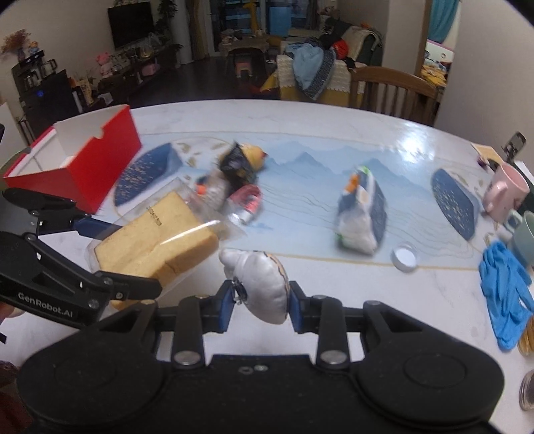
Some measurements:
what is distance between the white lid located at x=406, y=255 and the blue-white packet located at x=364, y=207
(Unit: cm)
approximately 10.6 centimeters

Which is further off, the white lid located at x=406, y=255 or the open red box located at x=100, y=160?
the open red box

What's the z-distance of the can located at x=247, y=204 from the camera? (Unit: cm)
approximately 33.7 centimeters

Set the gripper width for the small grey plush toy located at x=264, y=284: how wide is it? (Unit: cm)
approximately 2.4 centimeters

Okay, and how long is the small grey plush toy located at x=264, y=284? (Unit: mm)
approximately 45 millimeters

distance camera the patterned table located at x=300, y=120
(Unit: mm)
approximately 527 millimeters

